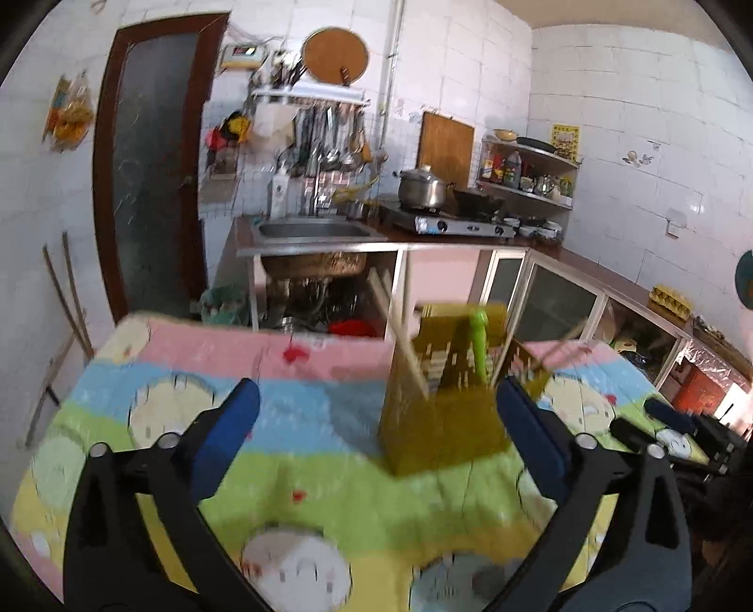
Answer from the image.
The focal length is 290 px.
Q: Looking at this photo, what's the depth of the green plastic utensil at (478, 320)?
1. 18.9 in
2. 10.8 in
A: 2
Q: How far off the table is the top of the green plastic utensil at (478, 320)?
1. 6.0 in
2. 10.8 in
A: 1
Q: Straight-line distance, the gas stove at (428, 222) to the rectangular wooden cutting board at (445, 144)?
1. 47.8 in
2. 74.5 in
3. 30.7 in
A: 3
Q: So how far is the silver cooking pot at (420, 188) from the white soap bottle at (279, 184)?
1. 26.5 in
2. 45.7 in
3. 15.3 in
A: 1
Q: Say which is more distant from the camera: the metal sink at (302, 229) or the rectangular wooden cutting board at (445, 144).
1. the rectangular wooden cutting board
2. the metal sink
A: 1
